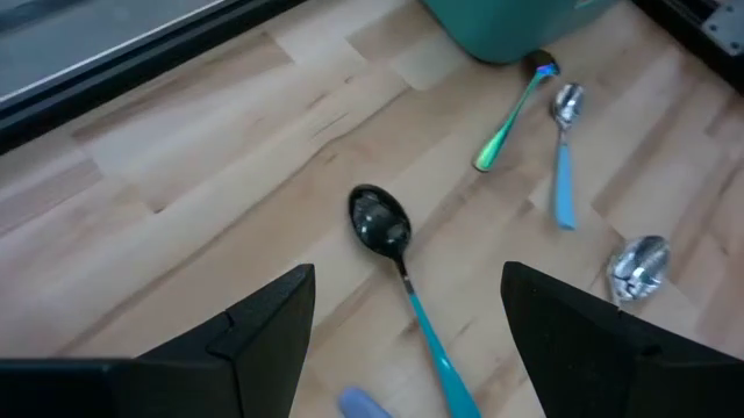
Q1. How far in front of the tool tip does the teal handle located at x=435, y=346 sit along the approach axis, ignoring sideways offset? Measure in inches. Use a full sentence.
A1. Along where the gripper points, the separation between its tips and the teal handle located at x=435, y=346 is 4.5 inches.

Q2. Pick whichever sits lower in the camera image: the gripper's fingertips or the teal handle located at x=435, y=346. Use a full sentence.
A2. The teal handle located at x=435, y=346 is lower in the camera image.

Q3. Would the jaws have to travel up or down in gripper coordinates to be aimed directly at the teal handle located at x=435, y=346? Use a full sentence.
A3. To aim directly at the teal handle located at x=435, y=346, the end effector must shift, in its own frame, down.

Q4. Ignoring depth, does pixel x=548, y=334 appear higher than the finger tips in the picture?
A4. No.

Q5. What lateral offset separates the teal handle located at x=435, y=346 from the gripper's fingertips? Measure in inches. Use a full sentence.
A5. In the left-right direction, the teal handle located at x=435, y=346 is displaced from the claw by 1.2 inches to the right.

